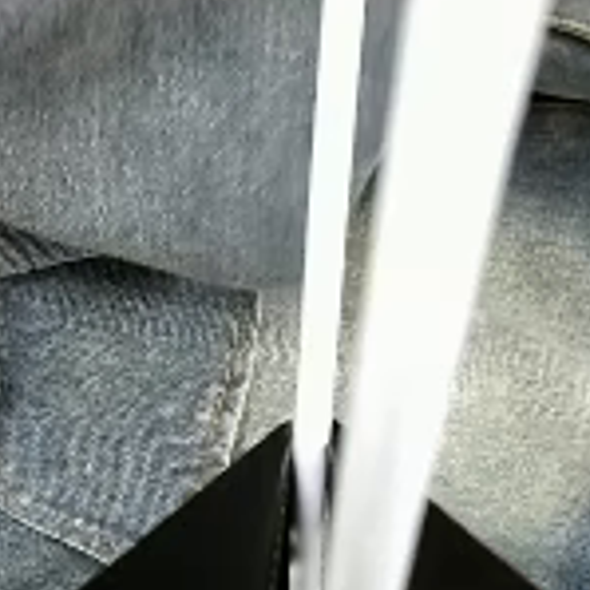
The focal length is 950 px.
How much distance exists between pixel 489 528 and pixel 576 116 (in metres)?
0.130

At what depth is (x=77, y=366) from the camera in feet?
0.838

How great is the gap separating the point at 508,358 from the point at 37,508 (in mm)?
145

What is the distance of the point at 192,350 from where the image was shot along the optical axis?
25.9 cm

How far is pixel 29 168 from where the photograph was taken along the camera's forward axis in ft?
0.683

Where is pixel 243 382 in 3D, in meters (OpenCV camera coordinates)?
(-0.014, 0.024, 0.262)

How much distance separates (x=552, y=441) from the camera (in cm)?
28.9

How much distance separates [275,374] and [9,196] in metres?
0.090

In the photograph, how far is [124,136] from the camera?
8.10 inches

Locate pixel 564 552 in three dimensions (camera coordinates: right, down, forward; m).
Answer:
(0.084, 0.080, 0.296)

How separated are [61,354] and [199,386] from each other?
38 mm

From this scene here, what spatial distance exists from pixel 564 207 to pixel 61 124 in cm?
16.4

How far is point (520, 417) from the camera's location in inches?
11.28

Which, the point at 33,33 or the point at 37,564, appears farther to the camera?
the point at 37,564

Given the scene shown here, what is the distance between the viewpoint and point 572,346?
293mm

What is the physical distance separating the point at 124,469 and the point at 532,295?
0.436 feet

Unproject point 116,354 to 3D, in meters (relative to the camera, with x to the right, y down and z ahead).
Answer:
(-0.048, 0.016, 0.256)

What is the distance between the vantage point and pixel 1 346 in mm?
252

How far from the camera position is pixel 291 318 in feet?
0.869
